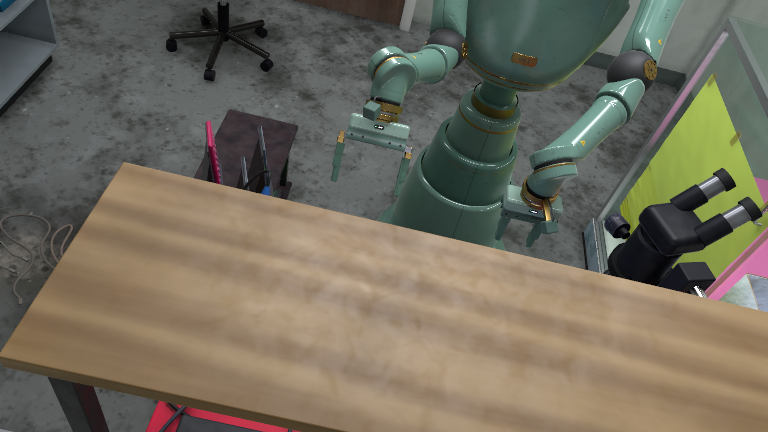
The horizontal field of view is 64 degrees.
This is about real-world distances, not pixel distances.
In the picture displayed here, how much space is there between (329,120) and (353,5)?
0.917 meters

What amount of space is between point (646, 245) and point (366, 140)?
0.508m

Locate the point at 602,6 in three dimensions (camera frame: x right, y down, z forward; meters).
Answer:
(0.477, -0.457, 1.342)

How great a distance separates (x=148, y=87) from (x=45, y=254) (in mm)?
946

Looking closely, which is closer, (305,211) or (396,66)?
(305,211)

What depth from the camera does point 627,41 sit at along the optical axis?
124.8 centimetres

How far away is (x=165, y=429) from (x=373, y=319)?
0.592 metres

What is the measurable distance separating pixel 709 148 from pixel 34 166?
228.8cm

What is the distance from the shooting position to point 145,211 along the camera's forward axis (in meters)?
0.621

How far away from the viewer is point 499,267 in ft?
2.163

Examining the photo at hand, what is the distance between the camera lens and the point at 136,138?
2.467 meters

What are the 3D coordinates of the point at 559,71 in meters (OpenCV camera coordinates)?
(0.414, -0.341, 1.450)

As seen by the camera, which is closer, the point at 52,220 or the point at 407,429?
the point at 407,429

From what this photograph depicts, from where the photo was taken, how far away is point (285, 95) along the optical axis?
9.253 feet

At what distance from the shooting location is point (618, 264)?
103.2cm

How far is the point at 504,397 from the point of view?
0.557 m

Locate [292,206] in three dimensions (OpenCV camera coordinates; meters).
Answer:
(-0.098, -0.010, 0.662)

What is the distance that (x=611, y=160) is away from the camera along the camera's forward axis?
2.954 meters

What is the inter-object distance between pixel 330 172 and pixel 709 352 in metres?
2.014

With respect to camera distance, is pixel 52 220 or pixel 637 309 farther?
pixel 52 220

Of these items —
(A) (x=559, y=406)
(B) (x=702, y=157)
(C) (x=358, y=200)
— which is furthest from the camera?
(C) (x=358, y=200)

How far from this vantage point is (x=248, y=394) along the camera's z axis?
515mm

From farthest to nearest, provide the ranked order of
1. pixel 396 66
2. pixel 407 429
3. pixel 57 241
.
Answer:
pixel 57 241, pixel 396 66, pixel 407 429
